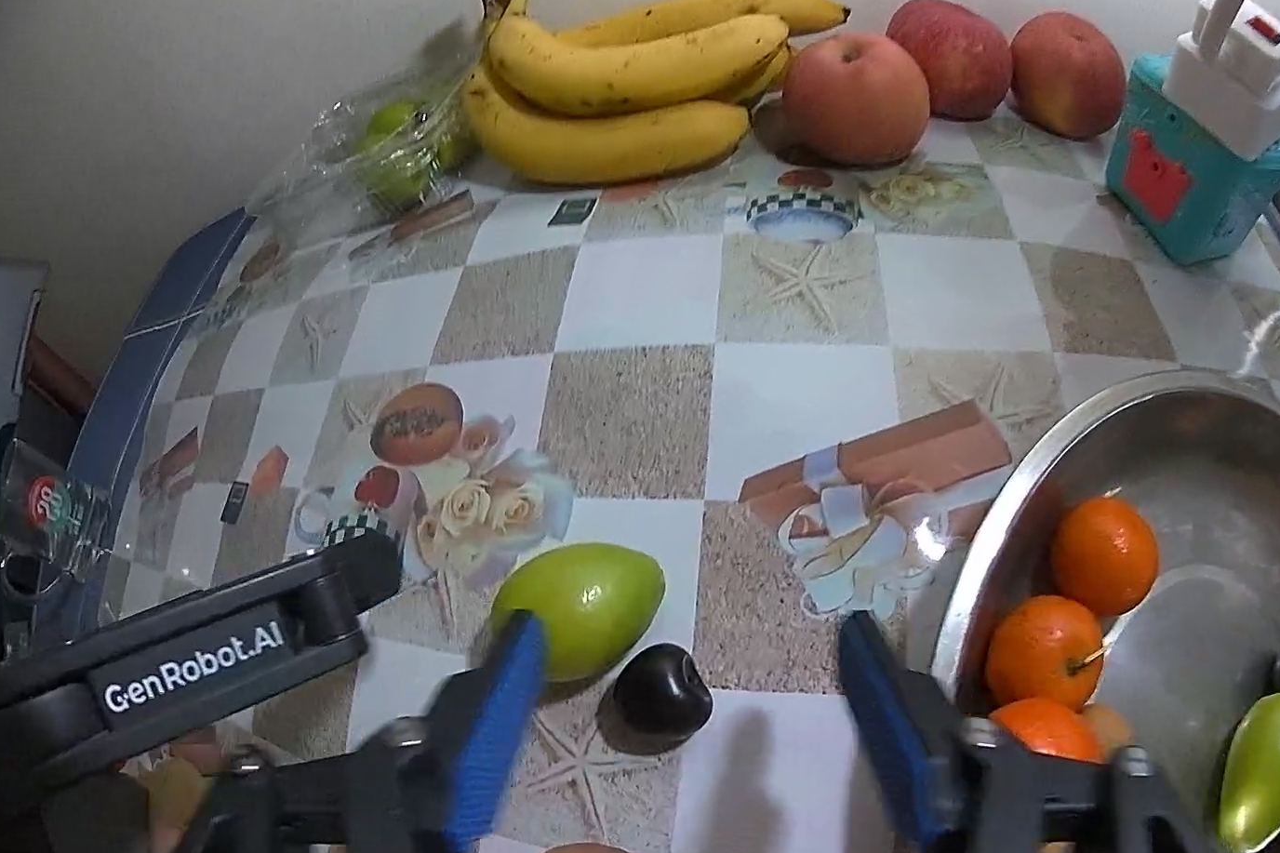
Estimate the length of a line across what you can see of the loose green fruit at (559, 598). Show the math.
Real size: about 4.0 cm
Edges: (517, 567), (630, 650)
Apparent size = sqrt((630 - 517)^2 + (650 - 567)^2) = 140 px
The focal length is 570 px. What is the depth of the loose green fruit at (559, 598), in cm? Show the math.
Distance from the camera = focal length * real size / apparent size = 570 * 4.0 / 140 = 16.3 cm
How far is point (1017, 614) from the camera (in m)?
0.14
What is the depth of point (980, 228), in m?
0.21
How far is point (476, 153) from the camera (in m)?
0.32
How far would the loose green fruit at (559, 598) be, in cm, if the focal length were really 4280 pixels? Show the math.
Distance from the camera = focal length * real size / apparent size = 4280 * 4.0 / 140 = 122.3 cm
